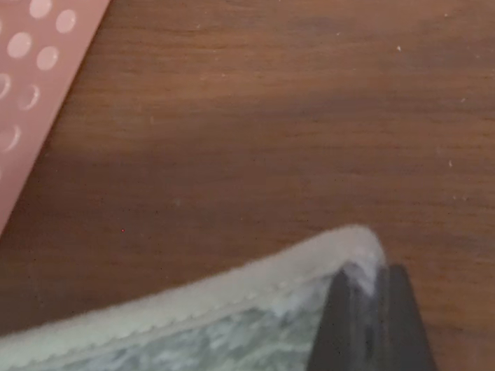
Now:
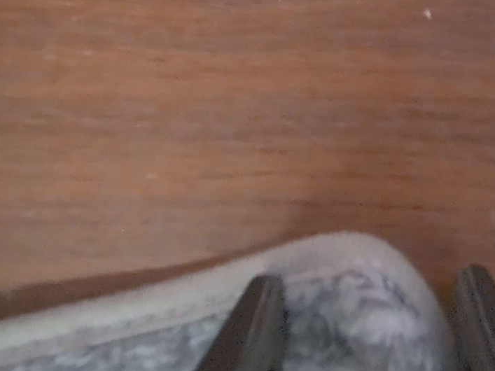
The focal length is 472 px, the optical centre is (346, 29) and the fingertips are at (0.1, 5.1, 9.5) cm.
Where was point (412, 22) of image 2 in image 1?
[391, 52]
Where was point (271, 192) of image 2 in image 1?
[319, 142]
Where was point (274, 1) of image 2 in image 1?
[319, 45]
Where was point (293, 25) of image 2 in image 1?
[329, 57]
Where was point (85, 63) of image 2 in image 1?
[222, 80]
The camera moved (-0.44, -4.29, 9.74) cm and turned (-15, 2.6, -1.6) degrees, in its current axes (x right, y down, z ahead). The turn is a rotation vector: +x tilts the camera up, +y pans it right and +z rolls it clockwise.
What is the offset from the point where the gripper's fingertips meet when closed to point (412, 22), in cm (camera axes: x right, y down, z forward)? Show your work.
Match in image 1: (391, 52)
Lens distortion: small
Corrected for the turn = (391, 52) rotated by (15, -2.6, 1.6) degrees = (371, -72)
Parallax in y = -72 - 22 = -94 px
Pixels from centre = -72 - 29 = -101 px
Depth = (focal length * move down - pixels from centre * move ahead) / parallax = (472 * (-4.29) - (-101) * 9.74) / (-94) = (-2024.88 - (-983.74)) / (-94) = -1041.14 / (-94) = 11.1 cm
Right of the camera = (x - centre x) * depth / focal length = (412 - 346) * 11.1 / 472 = 1.6 cm
Down from the camera = (y - centre y) * depth / focal length = (22 - 29) * 11.1 / 472 = -0.2 cm
From the fingertips = (right, down, depth) - fingertips = (1.6, -0.2, 11.1) - (0.1, 5.1, 9.5) = (1.5, -5.3, 1.6) cm
Between the fingers? no
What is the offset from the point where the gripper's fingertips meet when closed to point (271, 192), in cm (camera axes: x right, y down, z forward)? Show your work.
Match in image 1: (319, 142)
Lens distortion: small
Corrected for the turn = (319, 142) rotated by (15, -2.6, 1.6) degrees = (297, 15)
Parallax in y = 15 - 192 = -177 px
Pixels from centre = 15 - 29 = -14 px
Depth = (focal length * move down - pixels from centre * move ahead) / parallax = (472 * (-4.29) - (-14) * 9.74) / (-177) = (-2024.88 - (-136.36)) / (-177) = -1888.52 / (-177) = 10.7 cm
Right of the camera ≈ -1.7 cm
Down from the camera ≈ 3.4 cm
From the fingertips = (right, down, depth) - fingertips = (-1.7, 3.4, 10.7) - (0.1, 5.1, 9.5) = (-1.8, -1.7, 1.2) cm
Between the fingers? no
